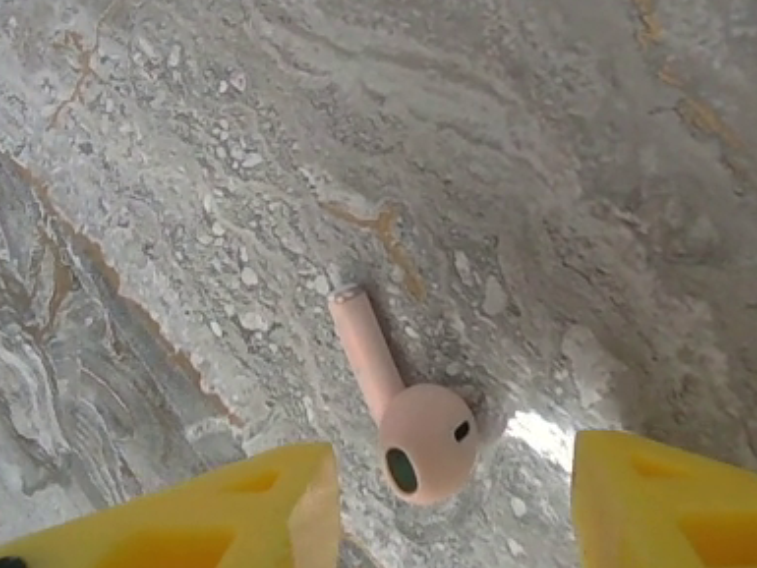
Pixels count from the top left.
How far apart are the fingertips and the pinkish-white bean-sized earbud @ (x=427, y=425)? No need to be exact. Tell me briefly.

Something like 0.01 metres.

